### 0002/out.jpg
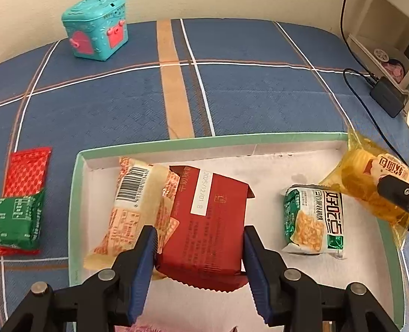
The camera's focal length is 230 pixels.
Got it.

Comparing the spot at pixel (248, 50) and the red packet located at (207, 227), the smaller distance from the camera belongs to the red packet located at (207, 227).
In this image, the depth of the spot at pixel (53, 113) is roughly 9 in.
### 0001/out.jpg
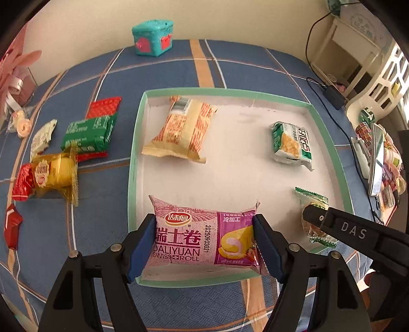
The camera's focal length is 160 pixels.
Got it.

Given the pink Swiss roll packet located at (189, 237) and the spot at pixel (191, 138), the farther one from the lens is the spot at pixel (191, 138).
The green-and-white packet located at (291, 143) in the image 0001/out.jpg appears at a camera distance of 7 in.
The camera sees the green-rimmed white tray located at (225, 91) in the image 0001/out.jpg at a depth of 8 in.
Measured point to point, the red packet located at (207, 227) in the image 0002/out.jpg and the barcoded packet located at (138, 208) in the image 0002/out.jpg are 3 in apart.
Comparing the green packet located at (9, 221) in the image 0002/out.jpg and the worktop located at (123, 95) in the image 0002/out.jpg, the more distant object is the worktop.
